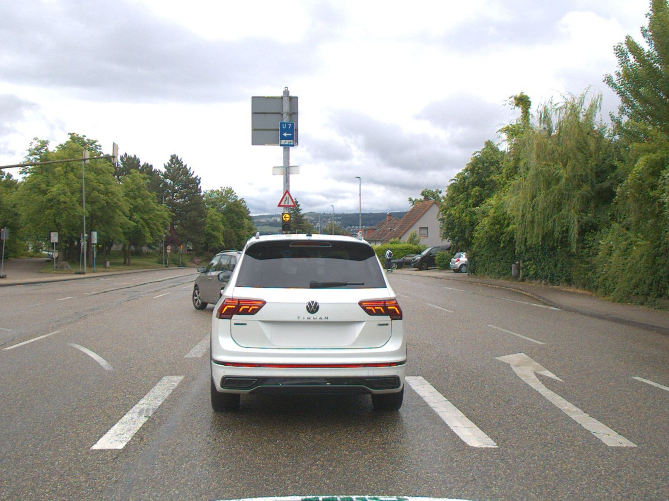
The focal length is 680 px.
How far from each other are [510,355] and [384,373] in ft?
16.8

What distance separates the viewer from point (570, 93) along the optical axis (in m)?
27.4

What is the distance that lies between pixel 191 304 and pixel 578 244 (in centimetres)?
1424

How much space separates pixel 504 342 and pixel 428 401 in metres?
5.04

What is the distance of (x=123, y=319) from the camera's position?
601 inches

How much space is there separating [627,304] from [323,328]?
15.8 m

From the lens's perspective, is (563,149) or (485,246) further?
(485,246)

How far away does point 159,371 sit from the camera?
27.9ft

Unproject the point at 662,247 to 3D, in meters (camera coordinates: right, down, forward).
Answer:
(8.40, -0.08, 17.50)

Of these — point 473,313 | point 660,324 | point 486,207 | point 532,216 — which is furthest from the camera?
point 486,207

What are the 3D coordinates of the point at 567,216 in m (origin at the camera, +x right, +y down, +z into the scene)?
(8.80, -1.24, 25.69)

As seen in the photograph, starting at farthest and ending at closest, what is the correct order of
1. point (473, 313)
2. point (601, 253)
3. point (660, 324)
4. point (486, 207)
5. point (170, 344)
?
point (486, 207), point (601, 253), point (473, 313), point (660, 324), point (170, 344)

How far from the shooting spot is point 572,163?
85.9 ft

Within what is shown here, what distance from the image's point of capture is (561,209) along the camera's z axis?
2661 centimetres

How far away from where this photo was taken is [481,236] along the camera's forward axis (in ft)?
117

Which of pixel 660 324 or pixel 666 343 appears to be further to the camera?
pixel 660 324

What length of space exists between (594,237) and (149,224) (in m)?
59.0

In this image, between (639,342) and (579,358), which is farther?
(639,342)

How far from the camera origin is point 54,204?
49.8m

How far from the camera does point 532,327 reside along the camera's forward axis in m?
14.0

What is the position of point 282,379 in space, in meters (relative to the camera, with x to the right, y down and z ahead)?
(-0.41, 0.98, 5.39)

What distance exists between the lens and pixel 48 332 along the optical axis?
42.9 feet

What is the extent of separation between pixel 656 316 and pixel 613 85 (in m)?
6.34
